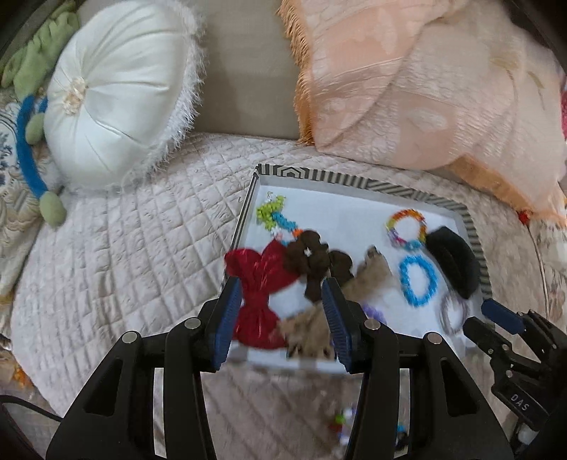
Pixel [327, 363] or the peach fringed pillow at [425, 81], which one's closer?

The closer one is pixel [327, 363].

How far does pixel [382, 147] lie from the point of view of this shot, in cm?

Estimated at 31.2 cm.

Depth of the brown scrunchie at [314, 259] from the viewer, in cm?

19.7 cm.

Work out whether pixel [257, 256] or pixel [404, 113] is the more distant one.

That would be pixel [404, 113].

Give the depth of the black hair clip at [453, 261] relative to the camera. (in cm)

20.8 cm.

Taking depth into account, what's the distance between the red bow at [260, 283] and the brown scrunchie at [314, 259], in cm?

Approximately 5.4 cm.

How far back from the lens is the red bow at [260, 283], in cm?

That's 20.0 cm.

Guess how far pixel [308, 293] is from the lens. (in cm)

Estimated at 20.9 cm.

